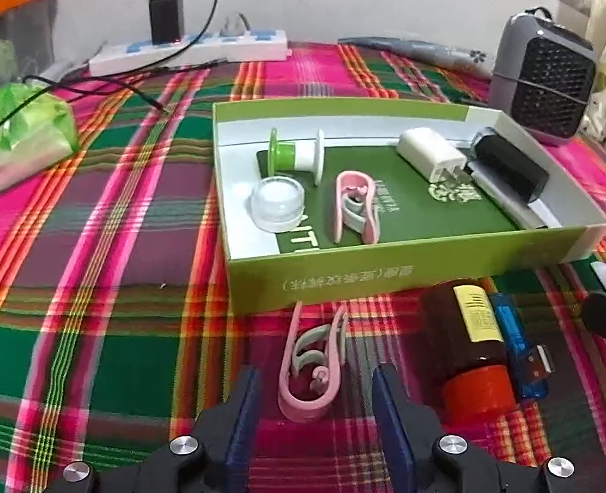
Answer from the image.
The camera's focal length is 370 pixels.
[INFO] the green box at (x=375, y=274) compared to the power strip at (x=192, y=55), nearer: The green box.
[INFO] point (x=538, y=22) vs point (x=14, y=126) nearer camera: Point (x=14, y=126).
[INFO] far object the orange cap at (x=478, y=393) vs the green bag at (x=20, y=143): The green bag.
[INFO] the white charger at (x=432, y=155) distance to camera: 0.229 m.
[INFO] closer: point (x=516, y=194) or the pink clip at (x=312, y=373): The pink clip at (x=312, y=373).
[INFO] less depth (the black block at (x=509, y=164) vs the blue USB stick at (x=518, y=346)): The blue USB stick.
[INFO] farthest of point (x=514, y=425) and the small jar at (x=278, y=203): The small jar at (x=278, y=203).
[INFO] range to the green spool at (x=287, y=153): 0.206 m.
